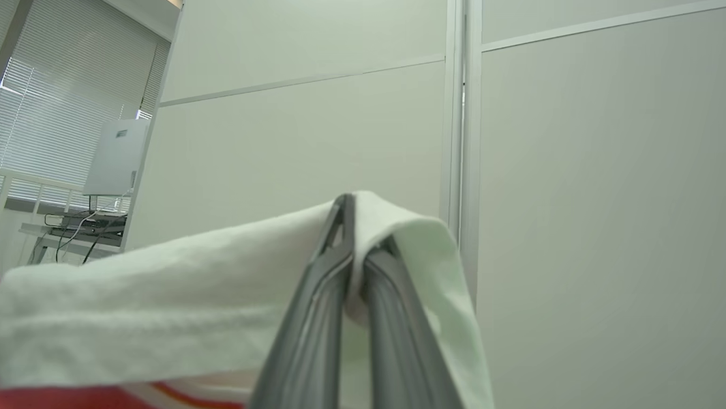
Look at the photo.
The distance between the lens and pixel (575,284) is 53.8 cm.
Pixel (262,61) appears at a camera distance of 88.2 cm.
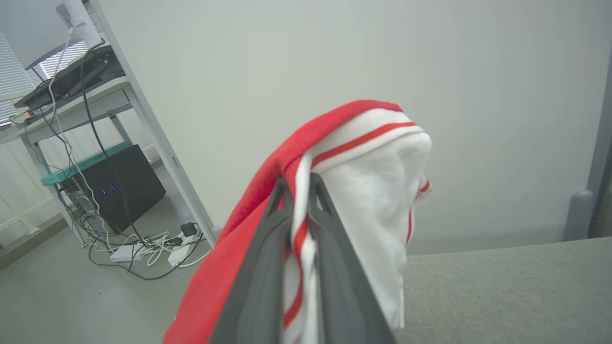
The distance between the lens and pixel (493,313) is 23.8 cm.
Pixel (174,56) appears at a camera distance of 54.7 cm.
